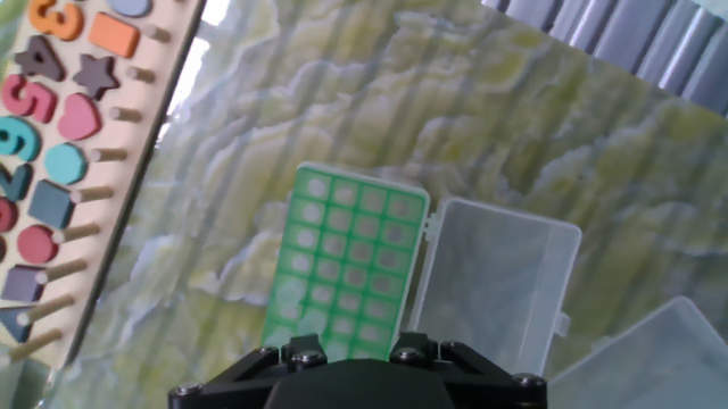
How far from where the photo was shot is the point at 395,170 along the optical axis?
0.45m

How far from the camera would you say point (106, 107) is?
466mm

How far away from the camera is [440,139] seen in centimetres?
44.2

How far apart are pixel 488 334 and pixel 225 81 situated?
0.32 meters

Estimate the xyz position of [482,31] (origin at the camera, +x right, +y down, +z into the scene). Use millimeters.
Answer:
(96, -140, 429)

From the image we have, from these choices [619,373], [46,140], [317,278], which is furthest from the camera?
[46,140]

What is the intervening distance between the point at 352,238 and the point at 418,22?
21.3 cm

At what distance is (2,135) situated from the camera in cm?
47.5

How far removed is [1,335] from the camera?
0.50 metres

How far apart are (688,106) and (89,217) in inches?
20.82

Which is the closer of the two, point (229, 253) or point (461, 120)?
point (461, 120)

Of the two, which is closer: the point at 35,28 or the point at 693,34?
the point at 693,34

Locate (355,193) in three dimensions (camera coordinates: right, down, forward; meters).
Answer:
(-0.007, -0.004, 0.320)

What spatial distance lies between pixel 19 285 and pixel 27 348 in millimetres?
64

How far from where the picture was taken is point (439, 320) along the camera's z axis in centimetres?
45.9

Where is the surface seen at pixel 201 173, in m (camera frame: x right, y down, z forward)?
(-0.151, -0.024, 0.471)

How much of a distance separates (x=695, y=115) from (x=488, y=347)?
25.7 centimetres

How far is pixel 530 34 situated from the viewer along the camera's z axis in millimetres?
425

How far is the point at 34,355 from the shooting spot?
1.643ft

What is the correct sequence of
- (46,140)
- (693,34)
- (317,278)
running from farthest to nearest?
(46,140), (693,34), (317,278)

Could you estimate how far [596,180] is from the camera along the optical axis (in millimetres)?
431

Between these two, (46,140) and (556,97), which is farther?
(46,140)

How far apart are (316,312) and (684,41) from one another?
361 mm
